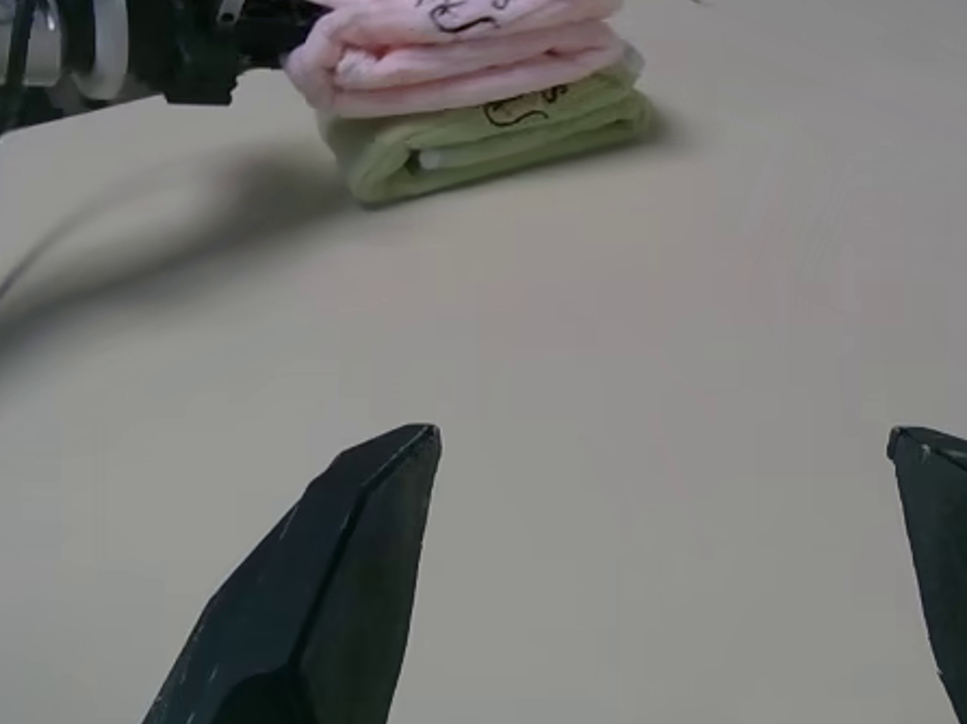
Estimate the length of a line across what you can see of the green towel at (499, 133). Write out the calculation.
Physical span: about 17.7 cm
Edge pixels: (339, 162), (648, 107)
Span in pixels = sqrt((648 - 339)^2 + (162 - 107)^2) = 314 px
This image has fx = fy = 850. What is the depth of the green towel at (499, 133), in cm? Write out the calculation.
Distance = focal length * physical span / span in pixels = 850 * 17.7 / 314 = 47.9 cm
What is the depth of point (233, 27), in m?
0.38
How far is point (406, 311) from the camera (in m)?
0.35
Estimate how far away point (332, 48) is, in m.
0.41
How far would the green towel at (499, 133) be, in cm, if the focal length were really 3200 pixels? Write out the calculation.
Distance = focal length * physical span / span in pixels = 3200 * 17.7 / 314 = 180.4 cm
